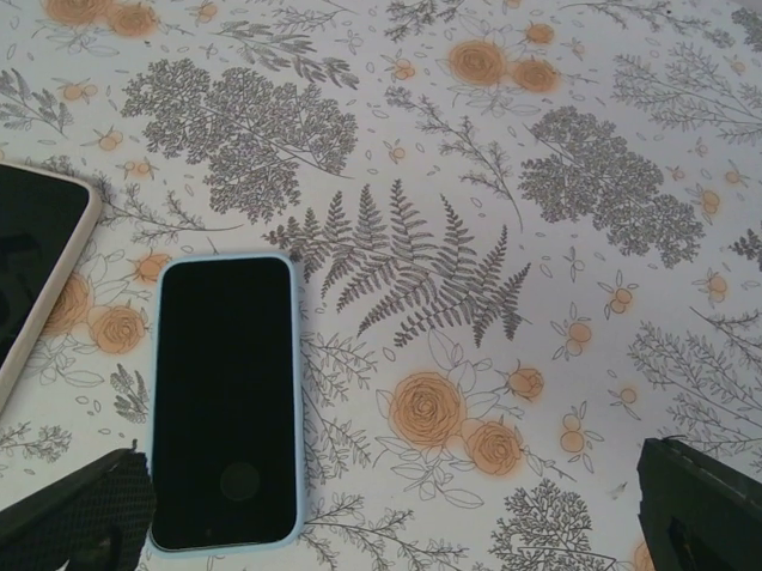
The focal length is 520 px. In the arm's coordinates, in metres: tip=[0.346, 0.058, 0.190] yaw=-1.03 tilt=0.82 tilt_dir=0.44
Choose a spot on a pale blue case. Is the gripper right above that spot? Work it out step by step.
Pale blue case: at (205, 551)
Going straight down, the gripper lands at: (366, 486)
Offset right in the picture ~ -0.075 m
Offset up in the picture ~ -0.030 m
Picture right, in the arm's axes = (cos(yaw), sin(yaw)) = (cos(-1.03), sin(-1.03)) = (0.515, -0.857)
Picture up, in the arm's axes = (-sin(yaw), cos(yaw)) = (0.857, 0.515)
Move = offset right * picture right + offset up * picture up = -0.075 * (0.515, -0.857) + (-0.030) * (0.857, 0.515) = (-0.064, 0.049) m
Target = tip + move = (0.346, 0.058) + (-0.064, 0.049) = (0.282, 0.107) m
Length of the move = sqrt((-0.064)**2 + 0.049**2) = 0.081 m
Lined up (within 0.02 m)? 0.081 >= 0.02, so no
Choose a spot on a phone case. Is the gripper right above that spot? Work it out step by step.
Phone case: at (22, 347)
Going straight down, the gripper lands at: (366, 486)
Offset right in the picture ~ -0.180 m
Offset up in the picture ~ 0.065 m
Picture right, in the arm's axes = (cos(yaw), sin(yaw)) = (cos(-1.03), sin(-1.03)) = (0.515, -0.857)
Picture up, in the arm's axes = (-sin(yaw), cos(yaw)) = (0.857, 0.515)
Move = offset right * picture right + offset up * picture up = -0.180 * (0.515, -0.857) + 0.065 * (0.857, 0.515) = (-0.037, 0.188) m
Target = tip + move = (0.346, 0.058) + (-0.037, 0.188) = (0.309, 0.246) m
Length of the move = sqrt((-0.037)**2 + 0.188**2) = 0.192 m
Lined up (within 0.02 m)? 0.192 >= 0.02, so no
